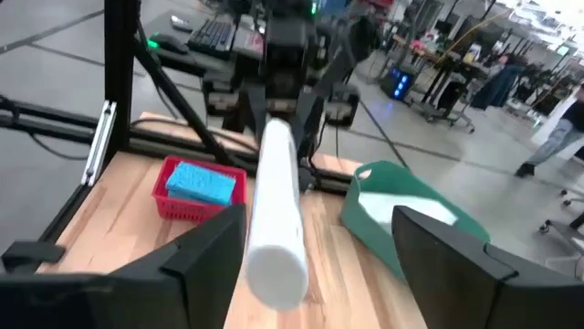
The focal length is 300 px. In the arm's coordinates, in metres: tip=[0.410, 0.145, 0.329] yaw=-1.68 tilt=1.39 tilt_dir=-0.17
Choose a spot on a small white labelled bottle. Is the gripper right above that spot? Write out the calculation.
Small white labelled bottle: pixel (276, 268)
Going straight down, the gripper lands at: (302, 253)
Offset right in the image ≈ -0.009 m
Offset up in the image ≈ -0.004 m
Image right, in the arm's axes = (cos(yaw), sin(yaw)) = (cos(-1.68), sin(-1.68)) = (-0.109, -0.994)
Image up, in the arm's axes = (-sin(yaw), cos(yaw)) = (0.994, -0.109)
Move = offset right × image right + offset up × image up = -0.009 × (-0.109, -0.994) + (-0.004) × (0.994, -0.109) = (-0.003, 0.009) m
Target = tip + move = (0.410, 0.145) + (-0.003, 0.009) = (0.407, 0.154) m
Distance to move = √((-0.003)² + 0.009²) = 0.009 m
Lined up (within 0.02 m)? 0.009 < 0.02, so yes
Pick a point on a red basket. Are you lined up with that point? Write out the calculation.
Red basket: pixel (175, 208)
Going straight down, the gripper lands at: (302, 253)
Offset right in the image ≈ -0.120 m
Offset up in the image ≈ 0.300 m
Image right, in the arm's axes = (cos(yaw), sin(yaw)) = (cos(-1.68), sin(-1.68)) = (-0.109, -0.994)
Image up, in the arm's axes = (-sin(yaw), cos(yaw)) = (0.994, -0.109)
Move = offset right × image right + offset up × image up = -0.120 × (-0.109, -0.994) + 0.300 × (0.994, -0.109) = (0.311, 0.087) m
Target = tip + move = (0.410, 0.145) + (0.311, 0.087) = (0.721, 0.232) m
Distance to move = √(0.311² + 0.087²) = 0.323 m
Lined up (within 0.02 m)? 0.323 ≥ 0.02, so no
